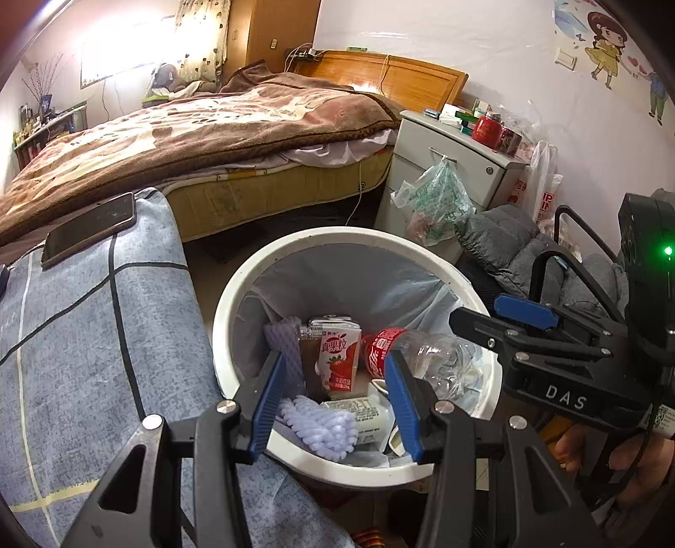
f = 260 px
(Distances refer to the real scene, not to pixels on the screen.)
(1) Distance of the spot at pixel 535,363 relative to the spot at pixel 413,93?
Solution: 133.1 cm
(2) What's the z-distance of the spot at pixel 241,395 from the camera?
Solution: 8.3 cm
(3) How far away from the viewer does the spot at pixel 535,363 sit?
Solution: 8.2 cm
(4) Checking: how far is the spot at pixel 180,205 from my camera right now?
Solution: 55.1 cm
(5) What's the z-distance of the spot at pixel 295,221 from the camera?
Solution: 103.2 cm
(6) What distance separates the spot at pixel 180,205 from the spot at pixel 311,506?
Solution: 67.0 cm
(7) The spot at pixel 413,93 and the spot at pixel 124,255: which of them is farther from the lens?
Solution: the spot at pixel 413,93
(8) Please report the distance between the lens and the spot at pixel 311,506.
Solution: 11.6 cm
